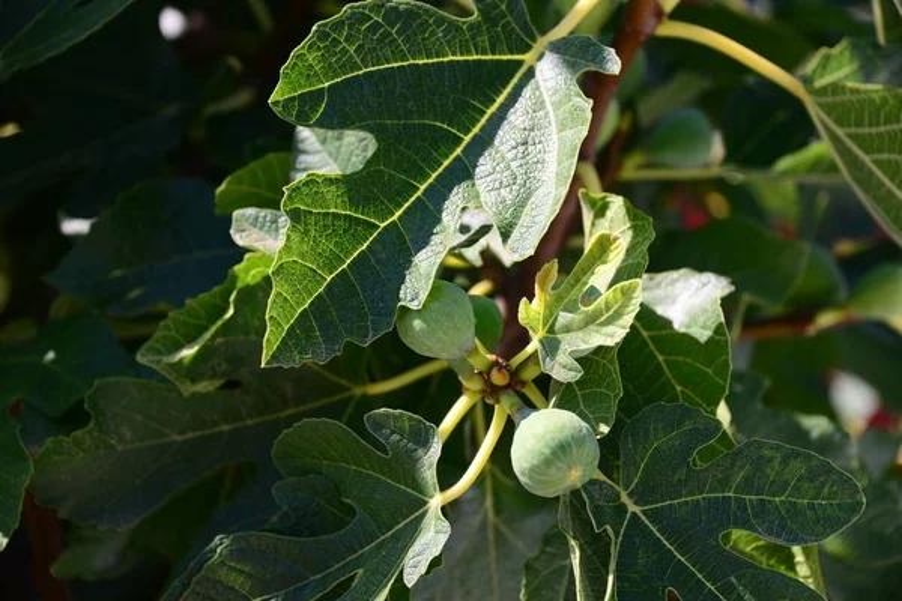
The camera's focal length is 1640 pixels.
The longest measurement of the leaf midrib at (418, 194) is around 0.166 metres.
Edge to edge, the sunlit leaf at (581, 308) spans 0.039 metres.
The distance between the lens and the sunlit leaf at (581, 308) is 0.591 metres.
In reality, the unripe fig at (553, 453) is 0.030 metres wide.
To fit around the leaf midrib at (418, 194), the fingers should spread 0.003 metres.
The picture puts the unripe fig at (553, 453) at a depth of 0.565 metres.
